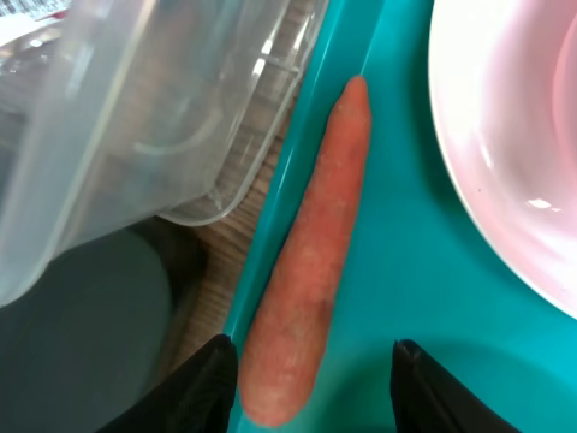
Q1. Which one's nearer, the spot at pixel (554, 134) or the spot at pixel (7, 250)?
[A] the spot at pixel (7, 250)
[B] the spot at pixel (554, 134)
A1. A

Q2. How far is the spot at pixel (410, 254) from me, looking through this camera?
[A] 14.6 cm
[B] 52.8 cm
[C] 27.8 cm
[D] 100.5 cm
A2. A

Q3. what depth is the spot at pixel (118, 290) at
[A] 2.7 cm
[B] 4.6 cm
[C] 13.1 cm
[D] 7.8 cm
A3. C

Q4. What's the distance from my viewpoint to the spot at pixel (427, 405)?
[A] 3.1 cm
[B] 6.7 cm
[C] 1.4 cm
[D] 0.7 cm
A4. B

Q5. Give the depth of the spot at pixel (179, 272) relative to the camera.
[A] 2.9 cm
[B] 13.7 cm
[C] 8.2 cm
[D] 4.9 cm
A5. B

